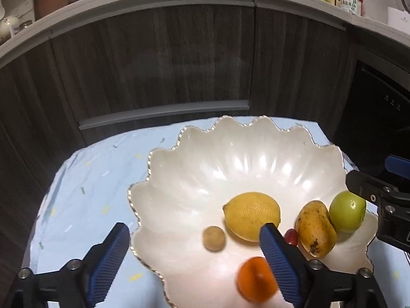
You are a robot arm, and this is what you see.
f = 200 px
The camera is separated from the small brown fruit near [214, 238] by eight inches.
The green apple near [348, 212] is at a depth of six inches.
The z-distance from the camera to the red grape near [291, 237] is eight inches.
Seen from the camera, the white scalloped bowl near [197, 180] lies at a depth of eleven inches.
